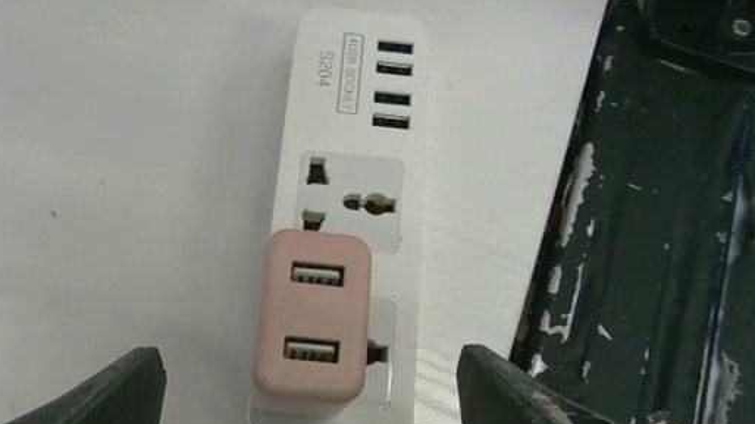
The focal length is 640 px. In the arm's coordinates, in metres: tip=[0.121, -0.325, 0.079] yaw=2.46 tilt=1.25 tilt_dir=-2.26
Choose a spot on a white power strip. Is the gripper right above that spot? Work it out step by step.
White power strip: at (353, 128)
Going straight down, the gripper lands at: (309, 360)
Gap right in the picture ≈ 0.016 m
Gap up in the picture ≈ 0.090 m
Picture right, in the arm's axes = (cos(yaw), sin(yaw)) = (cos(2.46), sin(2.46)) = (-0.777, 0.630)
Picture up, in the arm's axes = (-sin(yaw), cos(yaw)) = (-0.630, -0.777)
Move = gap right × picture right + gap up × picture up = 0.016 × (-0.777, 0.630) + 0.090 × (-0.630, -0.777) = (-0.069, -0.060) m
Target = tip + move = (0.121, -0.325) + (-0.069, -0.060) = (0.052, -0.385) m
Distance to move = √((-0.069)² + (-0.060)²) = 0.091 m
Lined up (within 0.02 m)? 0.091 ≥ 0.02, so no
